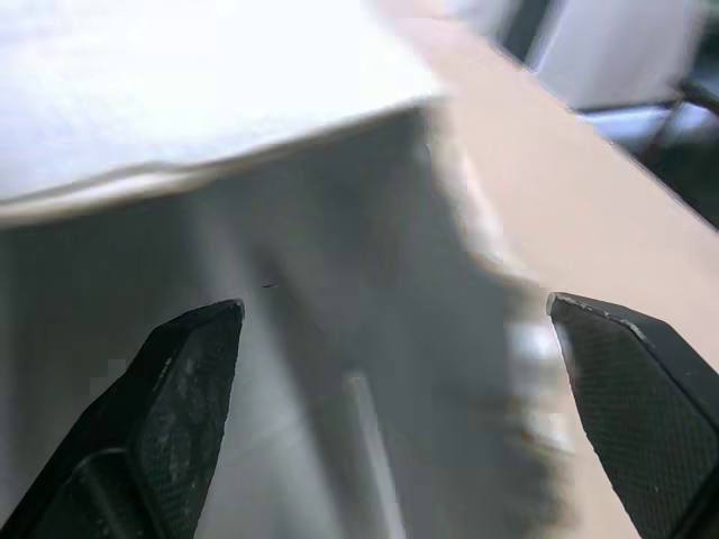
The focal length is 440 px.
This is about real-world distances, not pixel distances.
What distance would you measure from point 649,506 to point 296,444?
0.084m

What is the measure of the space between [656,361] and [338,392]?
0.287 feet

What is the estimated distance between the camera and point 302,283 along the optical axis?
0.151 meters

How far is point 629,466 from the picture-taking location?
7.1cm

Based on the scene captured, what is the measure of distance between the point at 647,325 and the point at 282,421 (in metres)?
0.094

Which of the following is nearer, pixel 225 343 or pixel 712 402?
pixel 712 402

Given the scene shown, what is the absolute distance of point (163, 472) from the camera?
0.199 feet

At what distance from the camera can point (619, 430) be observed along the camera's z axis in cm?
7.4

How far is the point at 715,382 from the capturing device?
0.200 feet

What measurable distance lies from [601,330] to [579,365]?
0.039ft

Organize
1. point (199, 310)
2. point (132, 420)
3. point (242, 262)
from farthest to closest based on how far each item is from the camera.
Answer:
point (242, 262) > point (199, 310) > point (132, 420)

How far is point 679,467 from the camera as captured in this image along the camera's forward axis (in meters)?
0.061

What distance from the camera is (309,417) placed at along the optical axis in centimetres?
12.7

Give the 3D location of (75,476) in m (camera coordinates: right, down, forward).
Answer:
(-0.034, 0.025, 0.053)

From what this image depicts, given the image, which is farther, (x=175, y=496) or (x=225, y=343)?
(x=225, y=343)

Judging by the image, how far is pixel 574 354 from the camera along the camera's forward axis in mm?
90

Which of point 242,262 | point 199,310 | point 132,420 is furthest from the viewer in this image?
point 242,262

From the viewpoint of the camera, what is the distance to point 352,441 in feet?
0.408

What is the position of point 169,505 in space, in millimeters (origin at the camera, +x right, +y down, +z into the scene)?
(-27, 33, 62)

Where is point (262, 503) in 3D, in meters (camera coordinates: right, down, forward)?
(-0.025, 0.059, 0.112)

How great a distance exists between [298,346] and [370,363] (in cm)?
2.3

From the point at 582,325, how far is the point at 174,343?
76 millimetres

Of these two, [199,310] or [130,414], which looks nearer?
[130,414]
